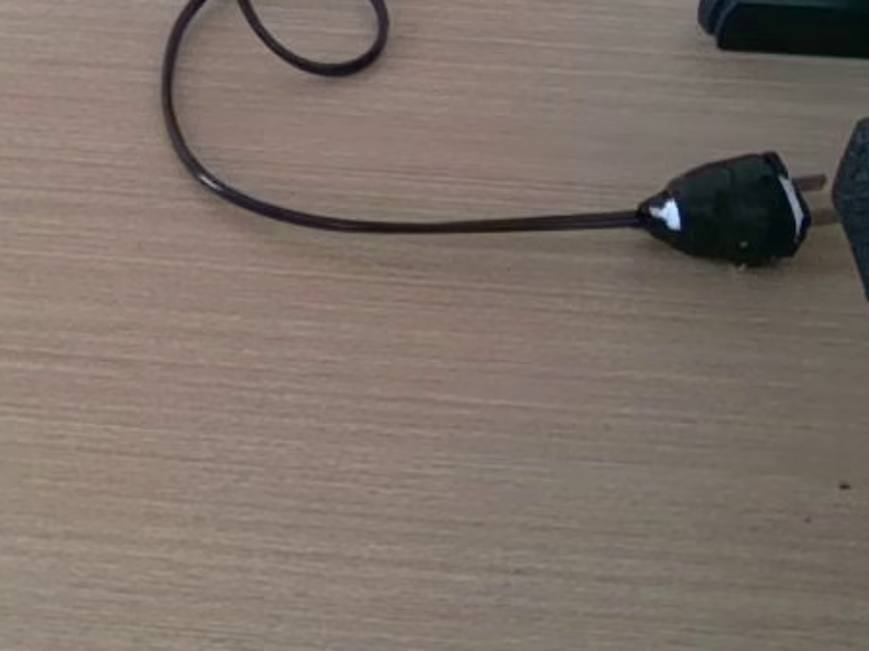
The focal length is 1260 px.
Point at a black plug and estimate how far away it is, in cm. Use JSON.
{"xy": [731, 214], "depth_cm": 35.4}
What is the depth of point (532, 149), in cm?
39.7
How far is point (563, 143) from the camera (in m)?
0.40
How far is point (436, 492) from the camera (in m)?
0.31
